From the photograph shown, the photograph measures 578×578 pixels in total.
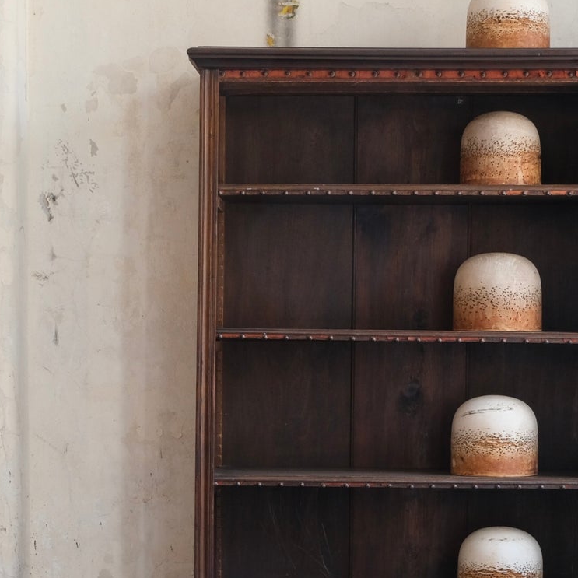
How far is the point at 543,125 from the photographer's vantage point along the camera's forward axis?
359 cm

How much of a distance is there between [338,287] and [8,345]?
1.02m

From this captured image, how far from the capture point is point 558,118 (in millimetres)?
3590

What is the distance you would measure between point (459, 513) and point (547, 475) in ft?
1.15

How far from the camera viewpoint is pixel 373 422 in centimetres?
356

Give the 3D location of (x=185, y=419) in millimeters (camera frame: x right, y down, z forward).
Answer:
(-326, 412, 3632)

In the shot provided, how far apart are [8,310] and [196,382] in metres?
0.67

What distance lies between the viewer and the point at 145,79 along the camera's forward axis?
3685mm

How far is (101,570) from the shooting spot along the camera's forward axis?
3606 millimetres

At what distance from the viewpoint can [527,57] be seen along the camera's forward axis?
323cm

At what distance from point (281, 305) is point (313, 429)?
396 mm

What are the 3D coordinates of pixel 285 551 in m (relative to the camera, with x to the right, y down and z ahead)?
(-0.01, 0.81, 3.55)

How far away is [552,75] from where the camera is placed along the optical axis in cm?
327

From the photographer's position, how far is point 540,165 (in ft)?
11.3

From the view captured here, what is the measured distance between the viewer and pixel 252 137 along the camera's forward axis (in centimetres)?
363

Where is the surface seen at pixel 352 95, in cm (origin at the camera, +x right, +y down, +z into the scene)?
(20, -59, 359)

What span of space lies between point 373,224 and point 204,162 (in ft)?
2.02

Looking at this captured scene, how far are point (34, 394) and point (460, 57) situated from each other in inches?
65.2
